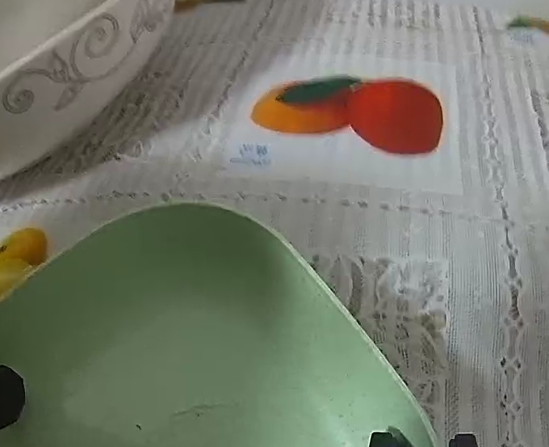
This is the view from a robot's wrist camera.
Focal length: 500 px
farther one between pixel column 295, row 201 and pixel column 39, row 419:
Pixel column 295, row 201.
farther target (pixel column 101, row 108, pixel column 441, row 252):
Pixel column 101, row 108.
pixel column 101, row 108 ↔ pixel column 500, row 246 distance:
17 centimeters.
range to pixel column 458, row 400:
13 centimeters.
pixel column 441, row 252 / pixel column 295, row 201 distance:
6 centimeters.
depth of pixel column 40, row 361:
15 centimeters.
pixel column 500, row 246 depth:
16 centimeters.
